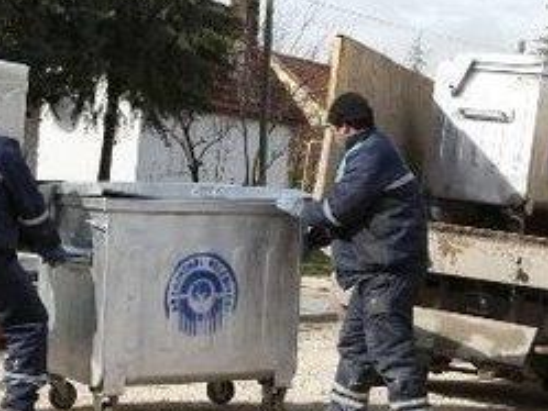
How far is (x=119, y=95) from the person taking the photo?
33354 mm

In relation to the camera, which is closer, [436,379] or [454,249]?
[454,249]

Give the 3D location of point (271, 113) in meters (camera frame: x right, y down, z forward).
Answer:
(-0.06, -2.47, 44.91)

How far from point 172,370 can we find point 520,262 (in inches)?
96.2

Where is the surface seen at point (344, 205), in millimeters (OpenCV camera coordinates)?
(386, 0, 9253)

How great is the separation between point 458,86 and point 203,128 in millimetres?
31060

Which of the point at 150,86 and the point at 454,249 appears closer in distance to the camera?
the point at 454,249

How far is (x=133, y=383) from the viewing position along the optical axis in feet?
30.1

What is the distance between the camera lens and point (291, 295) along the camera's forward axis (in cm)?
986

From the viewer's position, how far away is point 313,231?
958cm

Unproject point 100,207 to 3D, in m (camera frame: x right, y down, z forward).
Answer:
(-0.95, 0.01, 9.11)

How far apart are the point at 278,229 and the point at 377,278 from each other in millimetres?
750

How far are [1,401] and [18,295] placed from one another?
1.05 meters

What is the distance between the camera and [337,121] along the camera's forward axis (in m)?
9.59

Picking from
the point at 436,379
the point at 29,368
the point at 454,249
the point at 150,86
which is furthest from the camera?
the point at 150,86

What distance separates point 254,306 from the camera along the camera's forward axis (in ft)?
31.6

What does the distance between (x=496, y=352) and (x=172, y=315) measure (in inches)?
82.9

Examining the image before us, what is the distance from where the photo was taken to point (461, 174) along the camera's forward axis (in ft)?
37.8

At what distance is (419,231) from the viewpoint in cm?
936

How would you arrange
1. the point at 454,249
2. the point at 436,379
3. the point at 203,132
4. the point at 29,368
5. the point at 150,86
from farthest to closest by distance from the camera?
the point at 203,132 → the point at 150,86 → the point at 436,379 → the point at 454,249 → the point at 29,368

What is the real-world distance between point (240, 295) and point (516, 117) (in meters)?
2.74

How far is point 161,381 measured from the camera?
9.31 m

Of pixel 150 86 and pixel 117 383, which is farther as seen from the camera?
pixel 150 86
